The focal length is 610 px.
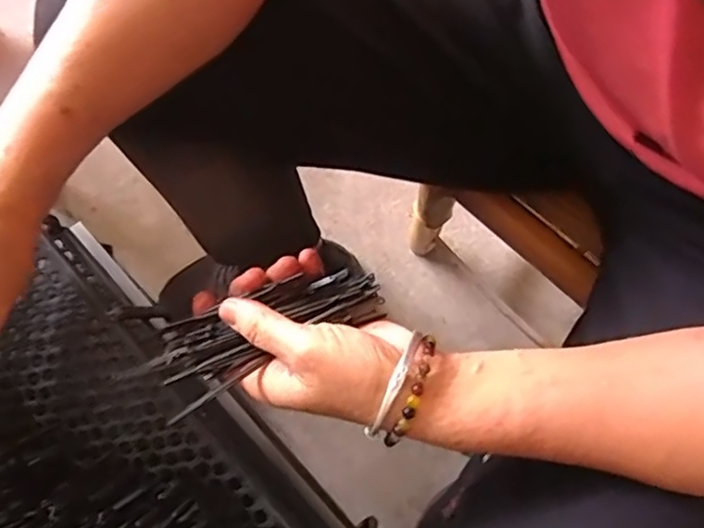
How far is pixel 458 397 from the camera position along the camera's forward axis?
30.7cm

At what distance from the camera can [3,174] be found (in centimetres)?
30.6

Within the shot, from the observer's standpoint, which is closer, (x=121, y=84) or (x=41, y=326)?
(x=121, y=84)

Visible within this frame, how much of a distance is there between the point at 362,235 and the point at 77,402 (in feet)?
1.624

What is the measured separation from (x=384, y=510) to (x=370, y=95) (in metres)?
0.529

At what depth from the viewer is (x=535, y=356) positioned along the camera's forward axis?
12.87 inches

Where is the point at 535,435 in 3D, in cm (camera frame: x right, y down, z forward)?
(9.0, 8.4, 30.1)

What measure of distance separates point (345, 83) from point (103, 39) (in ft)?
0.597

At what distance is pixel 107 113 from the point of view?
33.1 cm

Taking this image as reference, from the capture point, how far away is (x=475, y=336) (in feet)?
2.633

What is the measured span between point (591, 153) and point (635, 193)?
0.137 ft

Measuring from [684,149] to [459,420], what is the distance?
0.175 metres

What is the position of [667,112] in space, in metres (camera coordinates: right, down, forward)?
(0.151, -0.073, 0.295)

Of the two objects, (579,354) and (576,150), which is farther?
(576,150)

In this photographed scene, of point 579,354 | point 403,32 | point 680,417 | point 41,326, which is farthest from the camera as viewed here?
point 403,32

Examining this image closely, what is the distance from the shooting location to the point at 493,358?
0.328 meters

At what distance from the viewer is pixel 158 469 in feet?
1.173

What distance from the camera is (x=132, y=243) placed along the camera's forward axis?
81.9cm

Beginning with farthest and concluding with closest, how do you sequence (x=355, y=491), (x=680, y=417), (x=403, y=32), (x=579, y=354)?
(x=355, y=491) → (x=403, y=32) → (x=579, y=354) → (x=680, y=417)

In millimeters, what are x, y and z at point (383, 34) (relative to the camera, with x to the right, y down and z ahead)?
(22, -159, 427)

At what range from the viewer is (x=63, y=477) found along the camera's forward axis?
0.351m

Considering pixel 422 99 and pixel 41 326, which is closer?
pixel 41 326

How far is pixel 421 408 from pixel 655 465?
0.369ft
